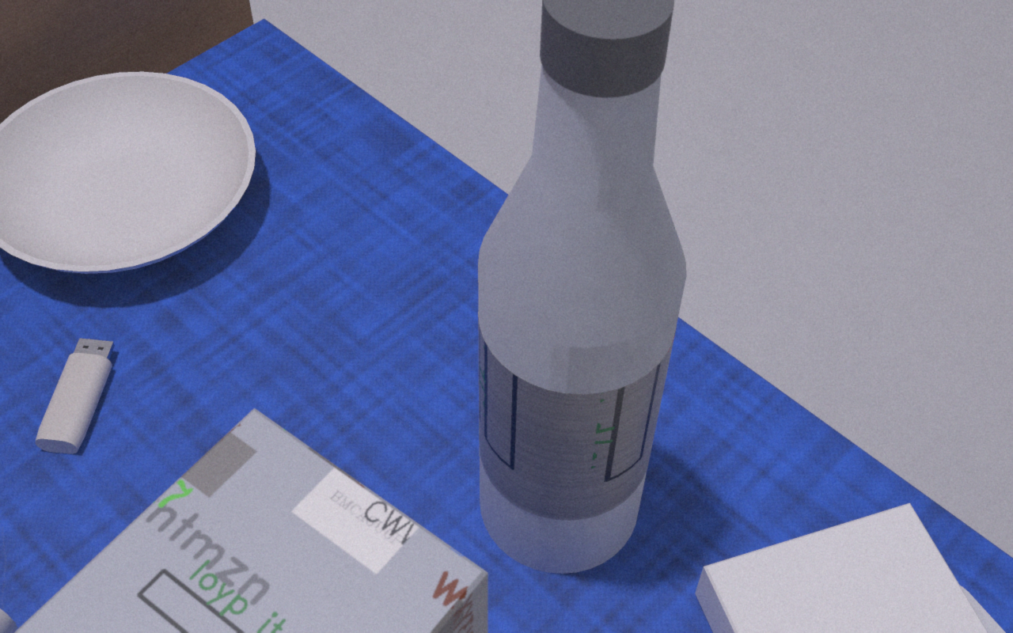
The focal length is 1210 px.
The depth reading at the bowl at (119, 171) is 554 millimetres.
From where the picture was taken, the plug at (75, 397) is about 470 millimetres away.
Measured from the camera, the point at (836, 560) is 417 millimetres away.
